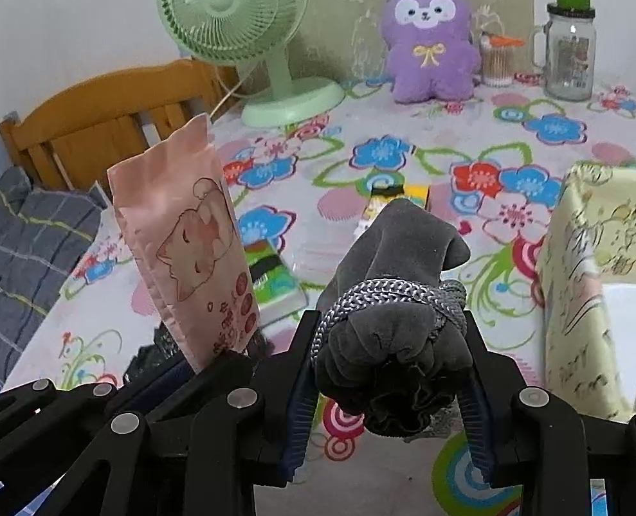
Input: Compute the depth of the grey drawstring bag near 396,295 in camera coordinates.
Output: 90 millimetres
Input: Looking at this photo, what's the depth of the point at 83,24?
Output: 699 millimetres
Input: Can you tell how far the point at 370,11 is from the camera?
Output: 571 millimetres
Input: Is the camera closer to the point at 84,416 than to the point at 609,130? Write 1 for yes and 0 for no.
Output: 1
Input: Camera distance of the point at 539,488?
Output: 49 millimetres
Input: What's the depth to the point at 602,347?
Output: 108 millimetres
